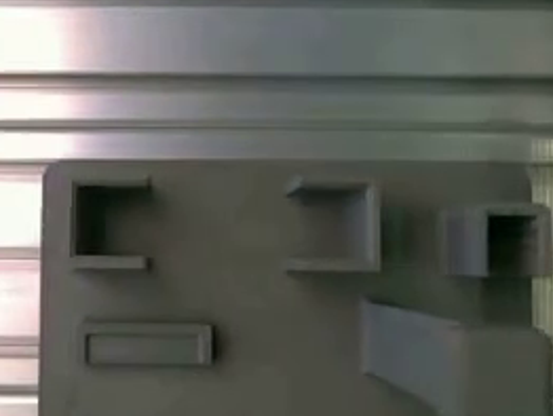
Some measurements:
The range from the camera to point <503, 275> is 37.5cm.
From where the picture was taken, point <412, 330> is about 30.1cm away.
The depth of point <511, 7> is 40.3cm.
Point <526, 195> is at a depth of 39.2cm.
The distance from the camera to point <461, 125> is 39.5cm.
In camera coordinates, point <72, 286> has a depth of 36.2cm.
